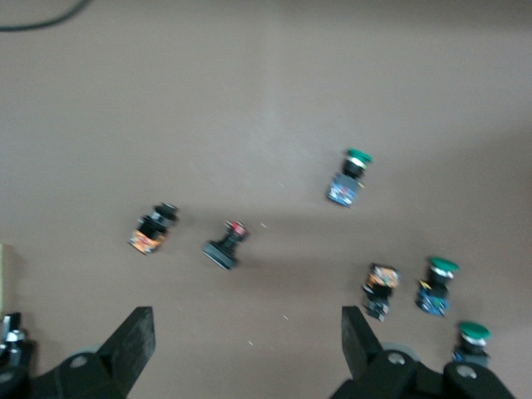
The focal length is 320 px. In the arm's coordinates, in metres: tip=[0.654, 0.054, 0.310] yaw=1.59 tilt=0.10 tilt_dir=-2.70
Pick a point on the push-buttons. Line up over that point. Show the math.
Push-buttons: pixel (228, 243)
Where the gripper would land: (268, 236)
Offset right in the image ≈ -0.057 m
Offset up in the image ≈ -0.009 m
Image right, in the arm's axes = (cos(yaw), sin(yaw)) = (cos(1.59), sin(1.59)) = (-0.019, 1.000)
Image up, in the arm's axes = (-sin(yaw), cos(yaw)) = (-1.000, -0.019)
Move = offset right * image right + offset up * image up = -0.057 * (-0.019, 1.000) + (-0.009) * (-1.000, -0.019) = (0.010, -0.057) m
New position = tip + move = (0.654, 0.054) + (0.010, -0.057) = (0.664, -0.003) m
Distance to move = sqrt(0.010^2 + (-0.057)^2) = 0.058 m
Lined up already (within 0.02 m)? 0.058 >= 0.02, so no
